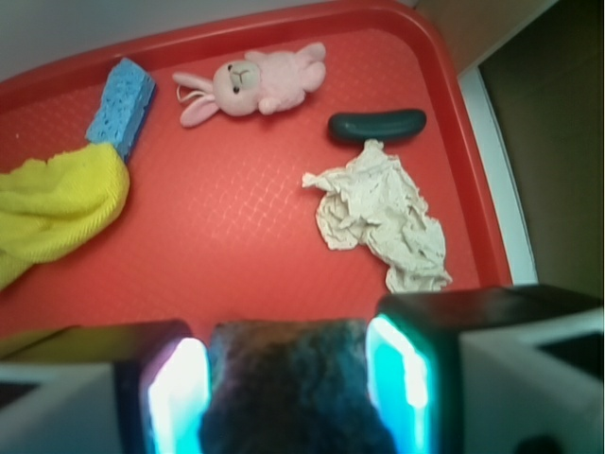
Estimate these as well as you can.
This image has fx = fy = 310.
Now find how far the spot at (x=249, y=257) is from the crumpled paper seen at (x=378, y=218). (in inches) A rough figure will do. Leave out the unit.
4
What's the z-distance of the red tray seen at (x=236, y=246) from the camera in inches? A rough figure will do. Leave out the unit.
9
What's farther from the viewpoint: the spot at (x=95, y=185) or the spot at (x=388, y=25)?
spot at (x=388, y=25)
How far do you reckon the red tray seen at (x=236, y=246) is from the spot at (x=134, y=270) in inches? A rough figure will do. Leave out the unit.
3
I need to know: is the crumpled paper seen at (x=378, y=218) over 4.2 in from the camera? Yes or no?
yes
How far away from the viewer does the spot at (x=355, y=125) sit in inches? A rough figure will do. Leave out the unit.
8
